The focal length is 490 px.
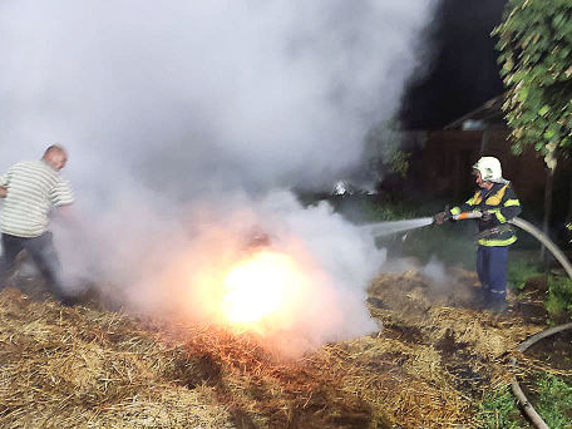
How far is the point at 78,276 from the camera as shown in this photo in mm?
6145

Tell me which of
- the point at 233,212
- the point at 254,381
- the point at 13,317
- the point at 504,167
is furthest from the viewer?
the point at 504,167

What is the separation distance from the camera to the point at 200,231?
20.3 ft

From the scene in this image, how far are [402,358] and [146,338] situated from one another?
2.44 m

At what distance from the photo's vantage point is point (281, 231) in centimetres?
597

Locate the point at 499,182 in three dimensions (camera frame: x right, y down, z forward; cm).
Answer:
(250, -37, 557)

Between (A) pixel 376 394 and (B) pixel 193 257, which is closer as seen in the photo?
(A) pixel 376 394

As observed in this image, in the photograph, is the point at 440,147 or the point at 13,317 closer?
the point at 13,317

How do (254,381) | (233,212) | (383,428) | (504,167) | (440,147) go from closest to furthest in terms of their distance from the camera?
(383,428)
(254,381)
(233,212)
(504,167)
(440,147)

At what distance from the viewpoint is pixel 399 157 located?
11.4 meters

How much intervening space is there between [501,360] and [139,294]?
12.9ft

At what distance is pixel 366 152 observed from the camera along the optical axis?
10229 mm

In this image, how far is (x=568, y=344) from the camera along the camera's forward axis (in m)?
4.81

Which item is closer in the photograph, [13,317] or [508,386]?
[508,386]

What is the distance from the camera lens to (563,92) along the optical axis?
5714 millimetres

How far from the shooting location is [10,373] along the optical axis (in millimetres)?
4139

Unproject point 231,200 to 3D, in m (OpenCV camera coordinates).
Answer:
(-0.69, -0.18, 6.49)

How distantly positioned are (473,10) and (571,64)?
512 centimetres

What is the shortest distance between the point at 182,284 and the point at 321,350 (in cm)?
193

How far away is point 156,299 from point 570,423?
427 centimetres

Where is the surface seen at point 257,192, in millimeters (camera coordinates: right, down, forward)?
(-385, -307, 7054)

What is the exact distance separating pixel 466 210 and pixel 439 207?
6917 millimetres

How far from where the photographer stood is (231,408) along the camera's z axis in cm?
374
